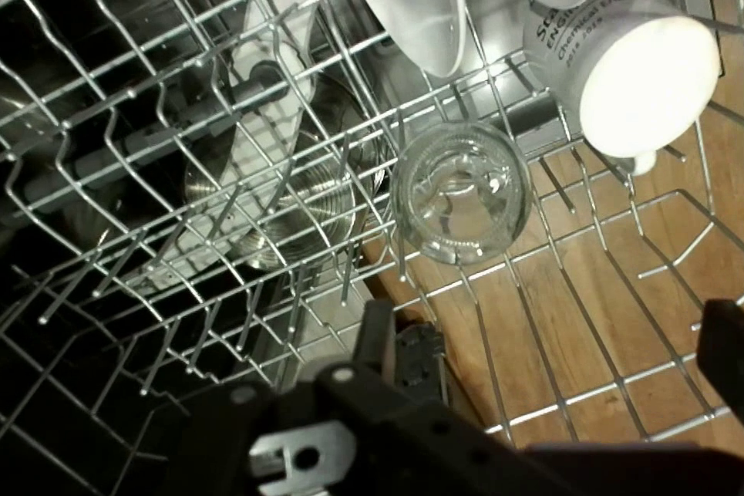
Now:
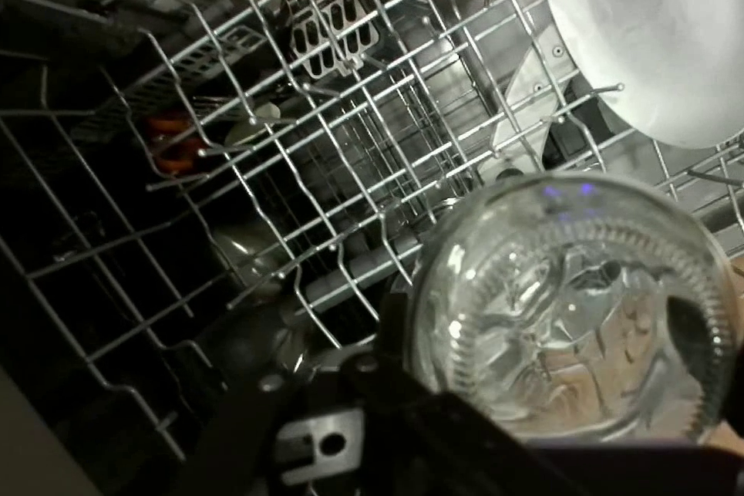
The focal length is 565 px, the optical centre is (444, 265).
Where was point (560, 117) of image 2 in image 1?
[319, 3]
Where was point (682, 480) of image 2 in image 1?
on the gripper
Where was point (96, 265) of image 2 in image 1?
out of view
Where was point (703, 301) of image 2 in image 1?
moved
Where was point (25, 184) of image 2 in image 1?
out of view
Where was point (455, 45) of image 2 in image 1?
out of view
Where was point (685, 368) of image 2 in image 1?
moved
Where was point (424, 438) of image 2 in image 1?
on the gripper
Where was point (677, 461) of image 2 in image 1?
on the gripper
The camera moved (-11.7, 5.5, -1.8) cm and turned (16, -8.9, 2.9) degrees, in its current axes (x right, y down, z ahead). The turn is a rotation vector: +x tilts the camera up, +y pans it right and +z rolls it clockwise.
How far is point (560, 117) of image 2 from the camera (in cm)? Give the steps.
In image 1: (319, 3)
Lens distortion: small
Without the rotation = (319, 3) rotated by (-16, 8.9, -2.9) degrees = (407, 184)
Shift in x = 407 - 560 = -153 px
Pixels from centre = 407 - 444 = -37 px
Depth = (focal length · move right - pixels from centre · move ahead) / shift = (565 · (-11.7) - (-37) · (-1.8)) / (-153) = (-6610.5 - 66.6) / (-153) = -6677.1 / (-153) = 43.6 cm
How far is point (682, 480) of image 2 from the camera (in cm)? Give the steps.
In image 1: it moves with the camera, so can't triangulate
Estimated depth ≈ 8.9 cm
